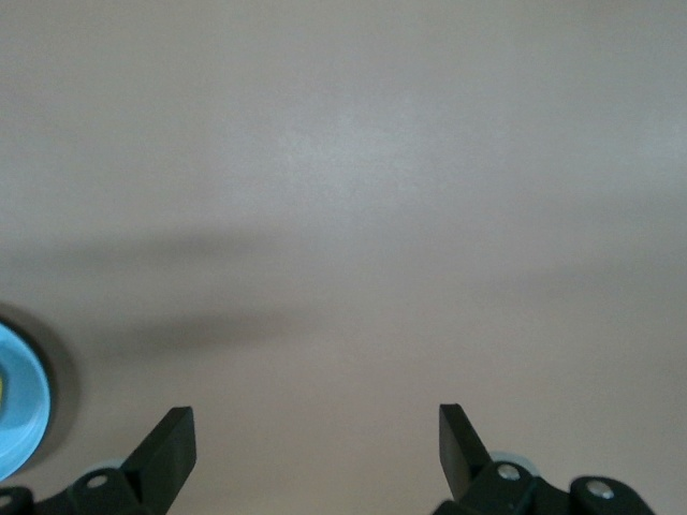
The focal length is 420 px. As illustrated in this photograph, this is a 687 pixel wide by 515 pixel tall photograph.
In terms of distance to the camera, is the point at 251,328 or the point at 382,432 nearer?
the point at 251,328

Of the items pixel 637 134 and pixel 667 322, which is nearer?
pixel 637 134

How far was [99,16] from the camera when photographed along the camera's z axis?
1.284 ft

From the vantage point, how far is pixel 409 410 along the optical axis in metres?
0.50

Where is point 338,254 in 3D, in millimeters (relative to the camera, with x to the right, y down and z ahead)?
(-8, -5, 461)

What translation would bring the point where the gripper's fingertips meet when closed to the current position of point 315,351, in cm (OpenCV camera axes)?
(-2.5, 4.5, 31.0)

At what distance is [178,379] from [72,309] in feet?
0.43

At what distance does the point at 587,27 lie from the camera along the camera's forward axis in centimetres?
46.6

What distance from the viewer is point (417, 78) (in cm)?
44.6

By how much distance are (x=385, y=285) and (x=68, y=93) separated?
0.38 metres

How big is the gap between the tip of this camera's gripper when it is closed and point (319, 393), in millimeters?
333

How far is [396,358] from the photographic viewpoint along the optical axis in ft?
1.61

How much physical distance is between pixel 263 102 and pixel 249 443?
1.245 ft

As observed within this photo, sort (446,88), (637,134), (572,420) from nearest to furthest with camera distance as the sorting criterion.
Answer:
(446,88) < (637,134) < (572,420)

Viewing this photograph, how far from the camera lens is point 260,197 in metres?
0.44

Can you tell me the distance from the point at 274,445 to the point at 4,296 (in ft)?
1.06

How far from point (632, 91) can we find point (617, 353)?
326 mm

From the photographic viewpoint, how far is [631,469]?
1.867 ft

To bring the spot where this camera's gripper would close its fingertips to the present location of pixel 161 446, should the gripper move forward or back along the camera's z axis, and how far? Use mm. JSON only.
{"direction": "back", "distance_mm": 43}

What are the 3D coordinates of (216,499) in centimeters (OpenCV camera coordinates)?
(-15.2, 28.1, 48.2)

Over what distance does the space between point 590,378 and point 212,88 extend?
573 millimetres

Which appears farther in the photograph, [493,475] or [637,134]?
[637,134]

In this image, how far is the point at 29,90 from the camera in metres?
0.39

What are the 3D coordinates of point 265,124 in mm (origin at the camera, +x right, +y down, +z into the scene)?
(-83, -139, 429)

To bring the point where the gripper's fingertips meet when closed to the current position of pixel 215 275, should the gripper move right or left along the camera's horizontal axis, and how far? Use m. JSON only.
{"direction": "left", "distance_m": 0.129}

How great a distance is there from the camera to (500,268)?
49.4 cm

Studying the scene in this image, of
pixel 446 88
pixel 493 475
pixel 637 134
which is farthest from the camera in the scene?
pixel 637 134
